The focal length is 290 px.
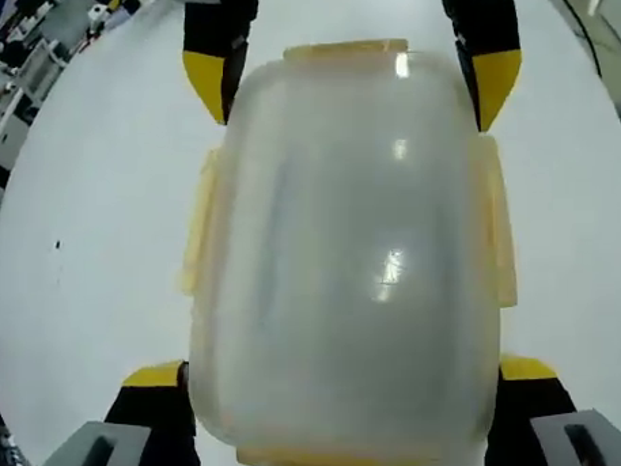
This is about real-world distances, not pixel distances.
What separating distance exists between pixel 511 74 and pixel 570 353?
161 millimetres

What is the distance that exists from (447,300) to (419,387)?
0.120ft

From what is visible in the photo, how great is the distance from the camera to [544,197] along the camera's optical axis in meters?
0.140

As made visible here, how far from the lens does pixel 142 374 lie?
80 mm

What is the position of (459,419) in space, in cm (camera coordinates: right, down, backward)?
(5.4, 7.1, -8.2)

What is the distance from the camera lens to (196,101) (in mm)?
241

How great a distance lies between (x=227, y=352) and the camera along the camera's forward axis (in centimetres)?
11.8

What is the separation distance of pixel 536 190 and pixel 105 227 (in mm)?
356

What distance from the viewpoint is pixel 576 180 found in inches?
5.29

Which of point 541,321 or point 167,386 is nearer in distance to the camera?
point 167,386

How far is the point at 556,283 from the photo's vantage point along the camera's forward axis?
4.91 inches

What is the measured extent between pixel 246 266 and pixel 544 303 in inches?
6.61

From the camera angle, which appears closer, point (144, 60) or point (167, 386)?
point (167, 386)

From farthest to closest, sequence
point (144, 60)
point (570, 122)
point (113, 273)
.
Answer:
point (144, 60) > point (113, 273) > point (570, 122)

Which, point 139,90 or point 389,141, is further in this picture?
point 139,90

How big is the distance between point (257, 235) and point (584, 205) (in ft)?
0.694

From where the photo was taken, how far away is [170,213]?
208 mm

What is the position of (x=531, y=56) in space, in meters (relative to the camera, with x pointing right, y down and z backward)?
(0.199, -0.165, -0.168)

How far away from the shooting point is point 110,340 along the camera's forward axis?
19.4cm

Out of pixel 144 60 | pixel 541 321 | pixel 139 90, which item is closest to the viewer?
pixel 541 321

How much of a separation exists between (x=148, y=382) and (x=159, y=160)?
208 millimetres

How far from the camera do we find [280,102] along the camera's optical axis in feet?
0.501

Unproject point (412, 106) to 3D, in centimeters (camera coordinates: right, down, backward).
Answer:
(5.2, -6.7, -13.5)
